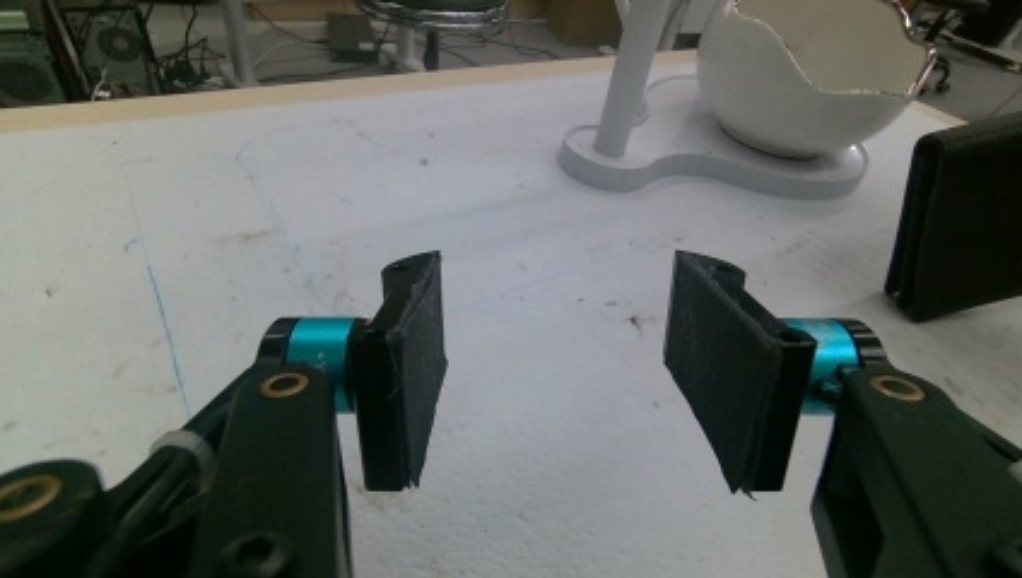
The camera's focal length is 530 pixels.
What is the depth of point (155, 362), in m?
0.179
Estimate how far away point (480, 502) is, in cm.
16.0
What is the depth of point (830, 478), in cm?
7.3
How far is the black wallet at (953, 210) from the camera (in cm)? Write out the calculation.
Actual size ≈ 9.0 cm
Endpoints: (953, 128), (953, 311)
Size in the image = 311 - 128 = 183 px
Depth = focal length · actual size / size in the image = 530 · 9.0 / 183 = 26.1 cm
